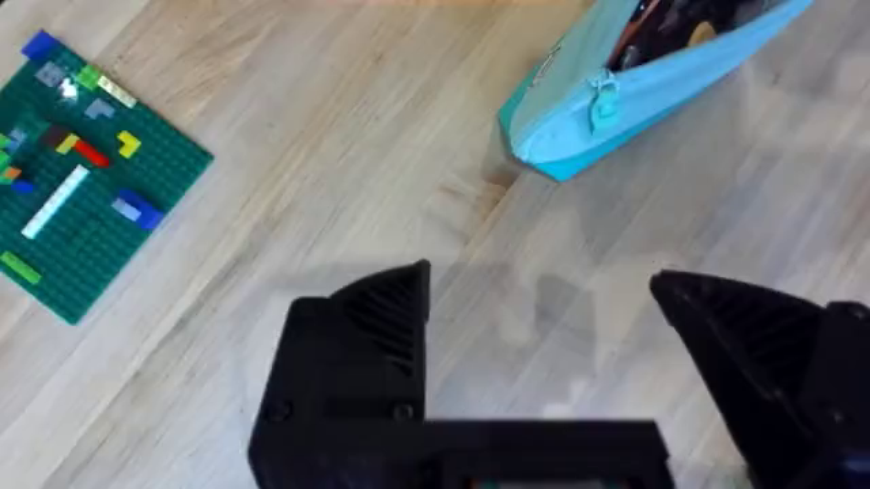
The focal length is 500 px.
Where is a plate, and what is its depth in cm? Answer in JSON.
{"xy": [82, 177], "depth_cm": 37.6}
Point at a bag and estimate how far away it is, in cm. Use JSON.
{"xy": [653, 82], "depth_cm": 31.7}
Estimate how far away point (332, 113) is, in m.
0.391
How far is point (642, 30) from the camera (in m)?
0.336
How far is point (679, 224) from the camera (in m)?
0.391
